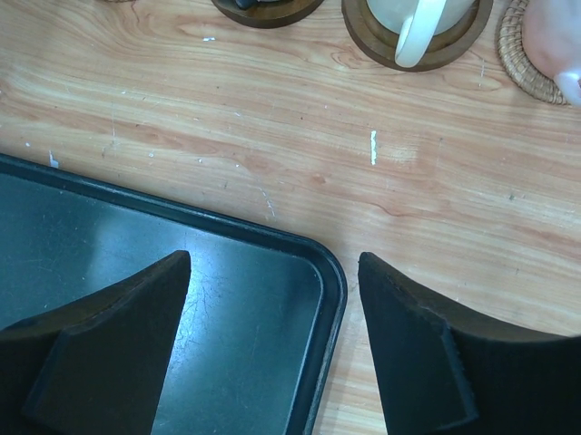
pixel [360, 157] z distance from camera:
267 mm
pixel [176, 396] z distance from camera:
261 mm
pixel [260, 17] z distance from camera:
267 mm
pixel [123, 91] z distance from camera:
281 mm
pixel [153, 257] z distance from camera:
269 mm
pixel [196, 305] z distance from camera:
265 mm
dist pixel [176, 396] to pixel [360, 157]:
226 mm
